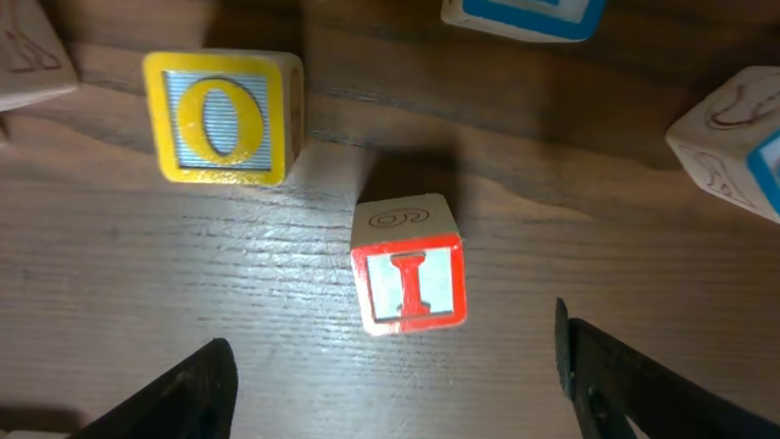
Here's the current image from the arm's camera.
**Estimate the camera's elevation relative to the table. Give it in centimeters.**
12.2 cm

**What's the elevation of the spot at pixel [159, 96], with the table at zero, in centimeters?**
3.1 cm

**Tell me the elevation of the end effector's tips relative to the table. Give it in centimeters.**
5.0 cm

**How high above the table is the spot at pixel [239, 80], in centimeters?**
2.9 cm

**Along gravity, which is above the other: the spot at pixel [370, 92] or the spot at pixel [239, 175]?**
the spot at pixel [239, 175]

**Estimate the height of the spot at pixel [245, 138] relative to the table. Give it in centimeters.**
3.0 cm

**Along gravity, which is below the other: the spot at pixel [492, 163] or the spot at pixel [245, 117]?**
the spot at pixel [492, 163]

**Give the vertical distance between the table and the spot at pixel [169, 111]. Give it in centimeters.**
3.1 cm

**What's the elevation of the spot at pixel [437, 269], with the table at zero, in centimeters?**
3.1 cm

